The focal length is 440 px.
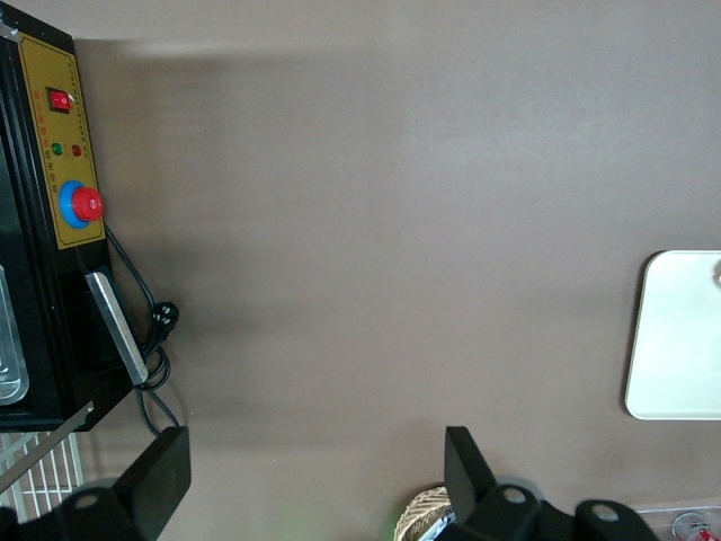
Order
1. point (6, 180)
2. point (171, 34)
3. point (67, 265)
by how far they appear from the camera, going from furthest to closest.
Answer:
point (171, 34) → point (67, 265) → point (6, 180)

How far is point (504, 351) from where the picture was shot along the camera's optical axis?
24.83 inches

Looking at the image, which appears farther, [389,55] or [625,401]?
[625,401]

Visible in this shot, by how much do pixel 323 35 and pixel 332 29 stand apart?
0.01 meters

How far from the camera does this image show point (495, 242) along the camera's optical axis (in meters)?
0.59

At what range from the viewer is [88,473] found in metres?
0.69

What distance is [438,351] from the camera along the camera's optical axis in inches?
24.85

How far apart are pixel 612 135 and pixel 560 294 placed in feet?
0.71

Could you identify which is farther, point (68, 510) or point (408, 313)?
point (408, 313)

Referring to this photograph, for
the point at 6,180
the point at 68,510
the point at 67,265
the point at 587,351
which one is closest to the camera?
the point at 68,510

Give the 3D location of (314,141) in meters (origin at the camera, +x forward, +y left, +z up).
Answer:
(0.563, 0.063, 0.174)

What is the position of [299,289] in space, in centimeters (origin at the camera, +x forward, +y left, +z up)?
(60.7, 9.0, -1.8)

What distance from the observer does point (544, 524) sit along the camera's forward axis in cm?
9.2

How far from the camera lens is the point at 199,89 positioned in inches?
21.67

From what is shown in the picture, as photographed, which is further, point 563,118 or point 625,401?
point 625,401

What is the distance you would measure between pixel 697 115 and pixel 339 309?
0.53 m

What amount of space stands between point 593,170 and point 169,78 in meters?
0.56

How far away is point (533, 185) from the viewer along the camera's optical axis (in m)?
0.57

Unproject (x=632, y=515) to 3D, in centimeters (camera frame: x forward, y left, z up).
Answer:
(9.1, -5.7, -5.0)

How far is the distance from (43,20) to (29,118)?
171 mm

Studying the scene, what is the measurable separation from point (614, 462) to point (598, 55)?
587 millimetres

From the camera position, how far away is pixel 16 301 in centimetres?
45.4

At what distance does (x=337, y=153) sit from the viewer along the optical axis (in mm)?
566
